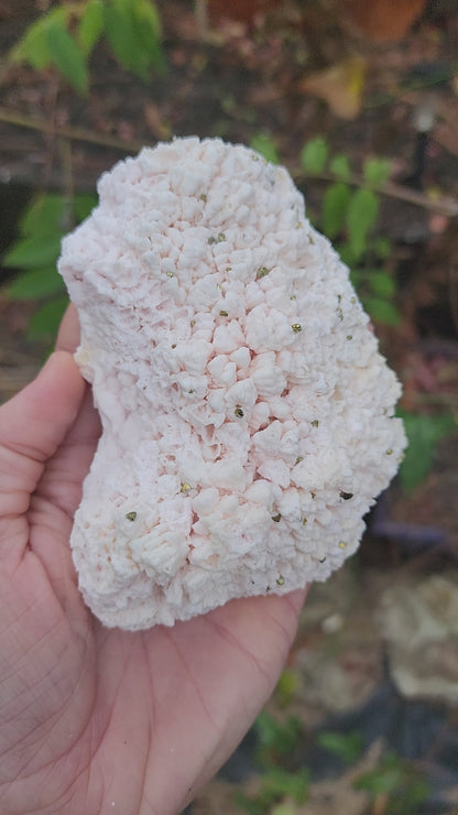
<question>Kindly provide the distance between the surface at (x=329, y=556) and the dry brown leaf near (x=339, y=86).
(a) 0.208 metres
(b) 0.119 metres
(c) 0.365 metres</question>
<answer>c</answer>
<question>Find the distance between the green leaf near (x=68, y=57) and the camera.
(a) 1.201 metres
(b) 0.546 metres</question>
<answer>b</answer>
<question>Estimate how far the green leaf near (x=68, y=57) lies from the surface at (x=224, y=349) in the physical scene.
(a) 0.956 metres
(b) 0.364 metres
(c) 0.225 metres
(d) 0.590 metres</question>
<answer>c</answer>
